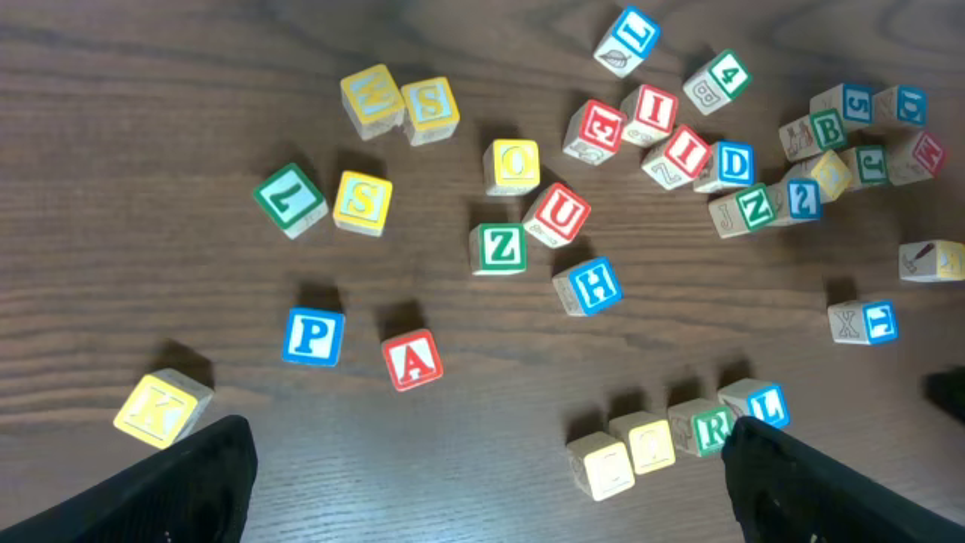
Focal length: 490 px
Which is horizontally closer to the left edge of the image, the cube at (588, 285) or the wooden block at (290, 198)?
Answer: the wooden block
Does a push to the left in the image carry the cube at (588, 285) toward or away from the wooden block at (290, 198)?
Answer: toward
